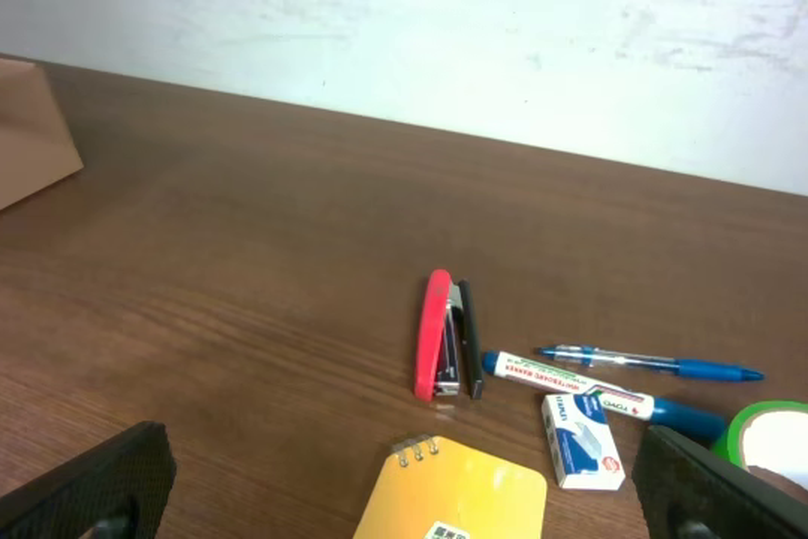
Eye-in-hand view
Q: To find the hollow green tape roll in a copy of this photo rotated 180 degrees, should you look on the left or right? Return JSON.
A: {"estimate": "left"}
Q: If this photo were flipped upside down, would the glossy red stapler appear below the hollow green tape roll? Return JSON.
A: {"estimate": "yes"}
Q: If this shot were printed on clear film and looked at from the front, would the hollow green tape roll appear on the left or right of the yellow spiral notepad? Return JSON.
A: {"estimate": "right"}
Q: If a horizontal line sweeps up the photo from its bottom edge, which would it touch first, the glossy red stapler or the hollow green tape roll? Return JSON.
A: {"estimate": "the hollow green tape roll"}
